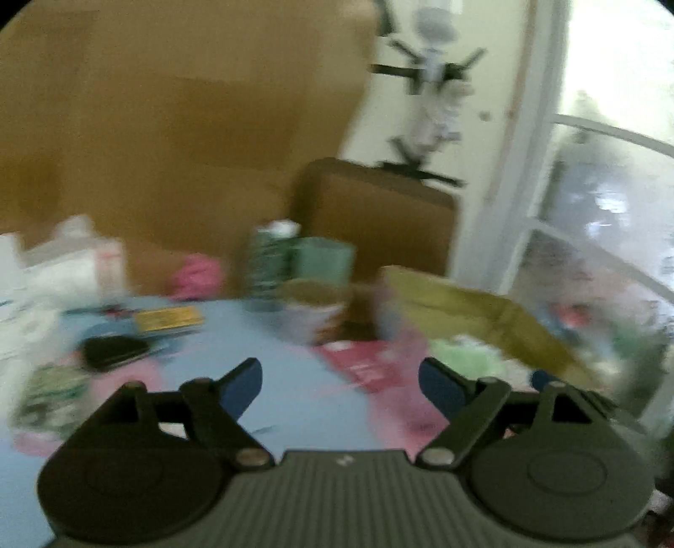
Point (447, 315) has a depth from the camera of 57.9 cm.
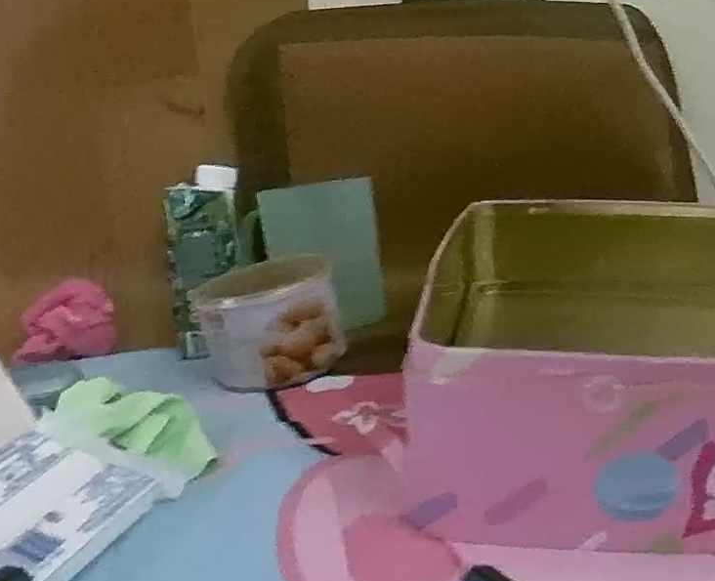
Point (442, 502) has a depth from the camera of 23.6 cm.
